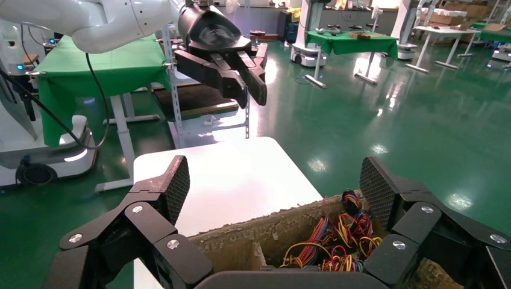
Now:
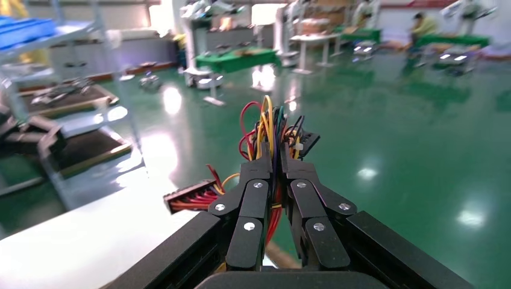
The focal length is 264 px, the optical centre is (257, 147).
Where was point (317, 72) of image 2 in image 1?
[434, 72]
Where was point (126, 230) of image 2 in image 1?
[241, 178]
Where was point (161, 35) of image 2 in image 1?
[277, 5]
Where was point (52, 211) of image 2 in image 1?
[163, 146]
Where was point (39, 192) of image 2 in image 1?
[155, 127]
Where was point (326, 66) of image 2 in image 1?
[448, 67]
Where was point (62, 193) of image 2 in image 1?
[176, 132]
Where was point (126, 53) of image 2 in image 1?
[239, 19]
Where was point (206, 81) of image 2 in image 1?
[310, 59]
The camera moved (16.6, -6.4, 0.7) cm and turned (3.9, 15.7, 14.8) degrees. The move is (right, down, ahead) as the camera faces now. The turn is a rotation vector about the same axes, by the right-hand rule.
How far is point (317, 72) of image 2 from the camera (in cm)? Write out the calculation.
Same point in image 1: (434, 72)
Lens distortion: small
With the camera's turn undone = (434, 72) rotated by (-3.9, -15.7, -14.8) degrees = (323, 70)
Disparity in x = 323 - 317 = 6 px, too small to triangulate
Depth by eye ≈ 516.6 cm
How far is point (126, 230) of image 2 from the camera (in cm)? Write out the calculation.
Same point in image 1: (241, 178)
Lens distortion: small
With the camera's turn undone = (241, 178) rotated by (-3.9, -15.7, -14.8) degrees = (177, 211)
Disparity in x = 177 - 126 = 51 px
Pixels from centre = 177 - 257 = -80 px
Depth = (focal length * move right - pixels from centre * move ahead) / disparity = (264 * 16.6 - (-80) * 0.7) / 51 = (4382.4 - (-56)) / 51 = 4438.4 / 51 = 87.0 cm
